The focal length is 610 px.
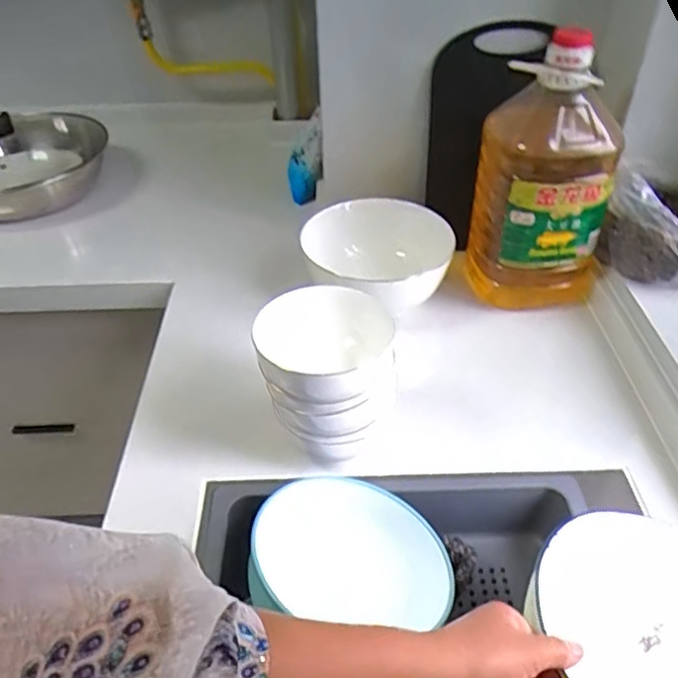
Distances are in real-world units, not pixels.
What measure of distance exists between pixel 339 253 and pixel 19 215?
590mm

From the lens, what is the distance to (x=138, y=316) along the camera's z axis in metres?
1.015

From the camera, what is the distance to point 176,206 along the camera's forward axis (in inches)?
43.62

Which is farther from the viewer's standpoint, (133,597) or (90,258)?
(90,258)

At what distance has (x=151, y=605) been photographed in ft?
1.096

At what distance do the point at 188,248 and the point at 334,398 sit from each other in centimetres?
70.9

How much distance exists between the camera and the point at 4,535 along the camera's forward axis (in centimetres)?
31.3

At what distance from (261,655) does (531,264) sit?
0.615 meters

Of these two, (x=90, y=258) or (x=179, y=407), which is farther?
(x=90, y=258)

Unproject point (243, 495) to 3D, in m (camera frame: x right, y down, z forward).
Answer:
(-0.101, 0.166, 0.650)

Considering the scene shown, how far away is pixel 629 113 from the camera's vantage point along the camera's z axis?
74.4cm

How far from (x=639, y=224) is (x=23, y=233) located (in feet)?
3.299

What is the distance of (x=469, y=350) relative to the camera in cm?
86.2

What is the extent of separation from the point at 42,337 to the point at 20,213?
21.9cm

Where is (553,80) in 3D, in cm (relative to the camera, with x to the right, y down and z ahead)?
(23.7, -28.5, 67.5)

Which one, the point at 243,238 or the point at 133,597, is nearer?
the point at 133,597

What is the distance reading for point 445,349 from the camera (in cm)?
84.5

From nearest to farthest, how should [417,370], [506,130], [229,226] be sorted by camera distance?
[506,130] → [417,370] → [229,226]

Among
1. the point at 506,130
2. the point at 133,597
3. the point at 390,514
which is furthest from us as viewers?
the point at 506,130

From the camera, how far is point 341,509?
63.3cm

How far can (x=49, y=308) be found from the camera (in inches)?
38.95

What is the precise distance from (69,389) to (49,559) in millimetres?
928

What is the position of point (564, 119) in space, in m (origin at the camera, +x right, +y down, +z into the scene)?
(0.257, -0.250, 0.696)
